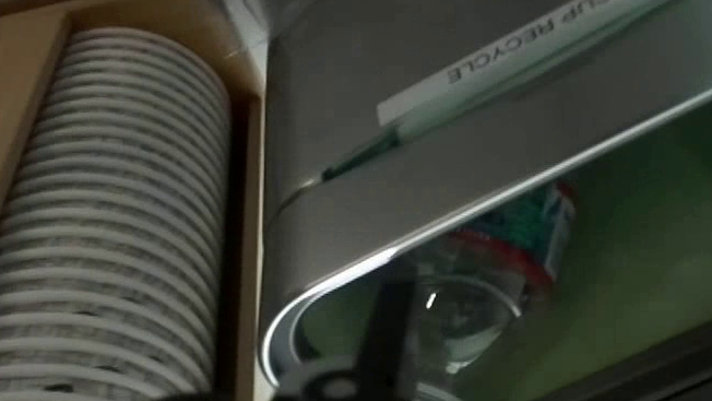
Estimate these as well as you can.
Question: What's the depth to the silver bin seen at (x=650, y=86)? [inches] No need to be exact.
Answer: 8 in

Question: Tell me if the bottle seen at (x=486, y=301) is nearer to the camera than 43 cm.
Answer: yes

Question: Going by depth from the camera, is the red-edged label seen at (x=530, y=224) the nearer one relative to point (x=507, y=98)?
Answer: no

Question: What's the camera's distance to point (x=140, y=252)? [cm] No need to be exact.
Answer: 28 cm

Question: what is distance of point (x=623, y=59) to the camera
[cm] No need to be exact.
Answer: 22 cm

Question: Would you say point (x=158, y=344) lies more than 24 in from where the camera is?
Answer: no

